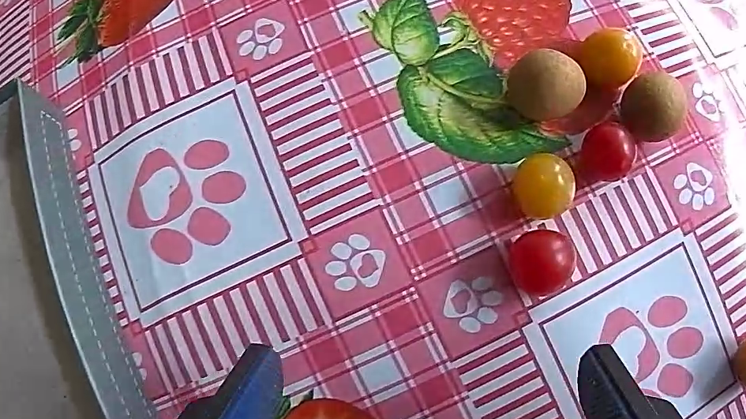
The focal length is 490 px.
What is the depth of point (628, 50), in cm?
15.6
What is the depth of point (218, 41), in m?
0.171
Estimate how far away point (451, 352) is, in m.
0.156
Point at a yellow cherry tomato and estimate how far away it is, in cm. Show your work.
Location: (545, 179)
Edge pixels: (543, 153), (543, 218)
Apparent size = 218 - 153 = 65 px
Real size ≈ 2.1 cm
Depth = focal length * real size / apparent size = 490 * 2.1 / 65 = 15.8 cm
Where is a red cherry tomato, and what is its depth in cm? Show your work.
Location: (541, 257)
Edge pixels: (509, 262), (575, 262)
Apparent size = 575 - 509 = 66 px
Real size ≈ 2.1 cm
Depth = focal length * real size / apparent size = 490 * 2.1 / 66 = 15.6 cm
